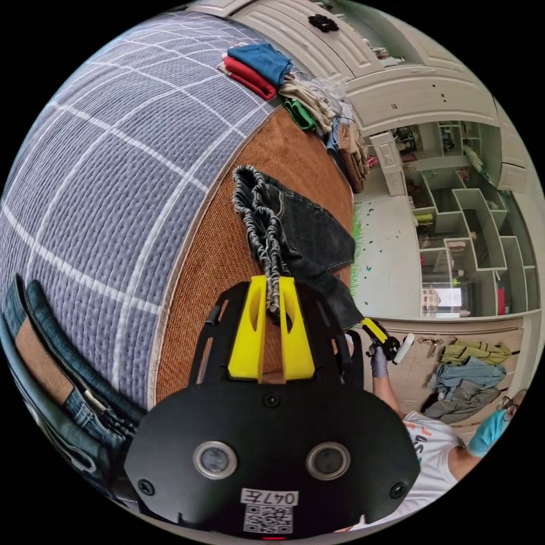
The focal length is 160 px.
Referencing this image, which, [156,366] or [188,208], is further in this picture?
[188,208]

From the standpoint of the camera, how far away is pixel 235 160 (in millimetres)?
369

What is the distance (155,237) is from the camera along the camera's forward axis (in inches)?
9.38

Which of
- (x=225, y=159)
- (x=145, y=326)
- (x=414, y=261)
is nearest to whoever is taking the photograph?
(x=145, y=326)

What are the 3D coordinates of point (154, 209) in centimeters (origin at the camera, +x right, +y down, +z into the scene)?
(-22.6, -12.4, 23.3)

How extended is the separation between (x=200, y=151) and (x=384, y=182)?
10.072ft

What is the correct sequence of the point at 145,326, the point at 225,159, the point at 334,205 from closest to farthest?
the point at 145,326, the point at 225,159, the point at 334,205

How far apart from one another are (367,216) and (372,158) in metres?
1.03

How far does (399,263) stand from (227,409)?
2443 mm

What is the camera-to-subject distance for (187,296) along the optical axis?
282mm

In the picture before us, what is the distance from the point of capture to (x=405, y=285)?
164.9cm

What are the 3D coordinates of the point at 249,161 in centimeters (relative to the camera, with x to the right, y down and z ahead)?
(-7.5, -34.9, 41.0)

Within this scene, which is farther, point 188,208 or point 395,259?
point 395,259

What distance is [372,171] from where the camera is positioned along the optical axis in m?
2.20

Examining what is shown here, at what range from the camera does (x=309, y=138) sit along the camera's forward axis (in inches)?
27.30

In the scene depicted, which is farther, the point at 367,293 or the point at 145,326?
the point at 367,293

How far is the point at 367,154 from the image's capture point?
104.1 centimetres

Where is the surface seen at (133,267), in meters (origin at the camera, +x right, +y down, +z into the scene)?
(-0.239, -0.014, 0.208)

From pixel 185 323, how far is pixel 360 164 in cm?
134.5

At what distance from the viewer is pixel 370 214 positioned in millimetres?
2234

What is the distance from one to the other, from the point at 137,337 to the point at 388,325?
2.42m

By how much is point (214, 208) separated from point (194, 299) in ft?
0.67

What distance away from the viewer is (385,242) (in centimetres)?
197.5
